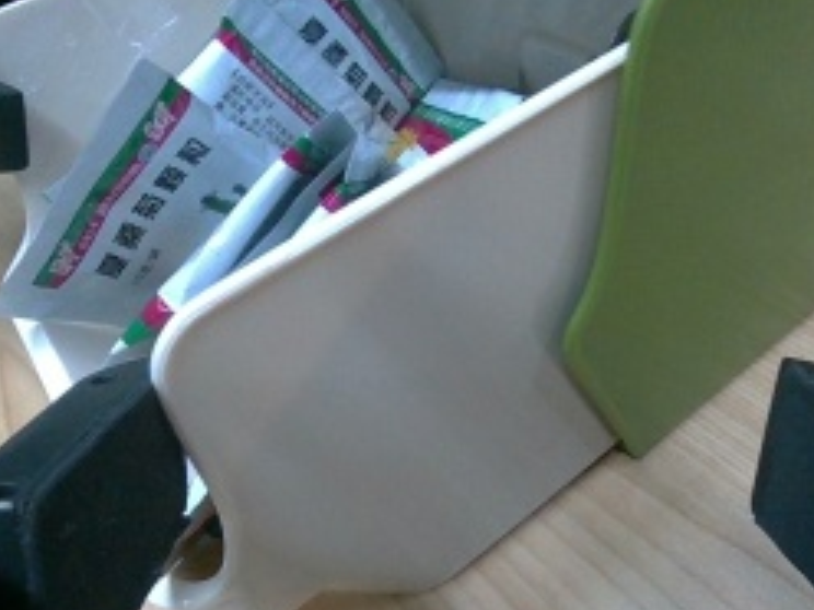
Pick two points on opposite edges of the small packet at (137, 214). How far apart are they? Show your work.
Actual size ≈ 6.6 cm
Endpoints: (69, 320), (208, 105)
Size in the image = √((208 − 69)² + (320 − 105)²) = 256 px
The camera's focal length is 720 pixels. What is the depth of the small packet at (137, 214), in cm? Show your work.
Distance = focal length × actual size / size in the image = 720 × 6.6 / 256 = 18.6 cm
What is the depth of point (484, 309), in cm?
10.3
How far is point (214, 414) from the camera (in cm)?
8.4
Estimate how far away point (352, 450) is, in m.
0.104
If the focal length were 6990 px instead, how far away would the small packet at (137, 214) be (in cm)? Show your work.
Distance = focal length × actual size / size in the image = 6990 × 6.6 / 256 = 180.2 cm
